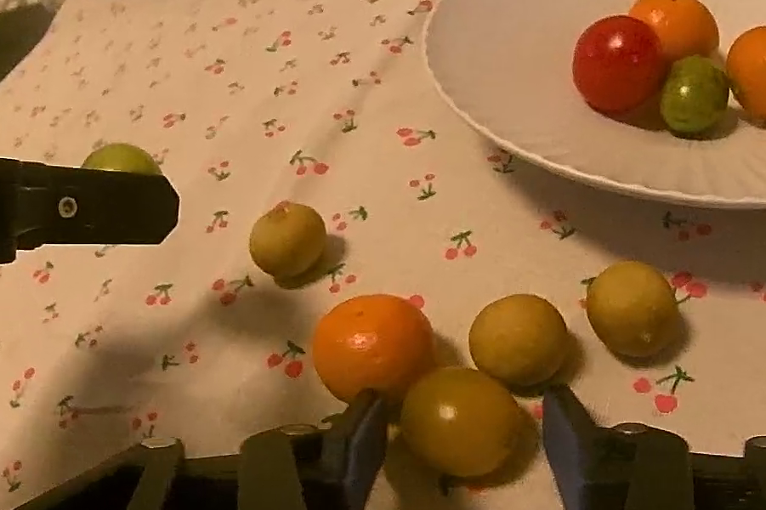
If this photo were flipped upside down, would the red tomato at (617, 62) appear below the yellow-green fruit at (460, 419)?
Yes
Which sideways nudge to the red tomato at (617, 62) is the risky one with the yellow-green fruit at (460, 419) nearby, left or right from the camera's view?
Left
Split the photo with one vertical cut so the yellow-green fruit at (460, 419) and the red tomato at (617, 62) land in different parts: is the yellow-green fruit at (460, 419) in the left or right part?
Left
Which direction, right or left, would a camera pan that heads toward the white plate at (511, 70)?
Right
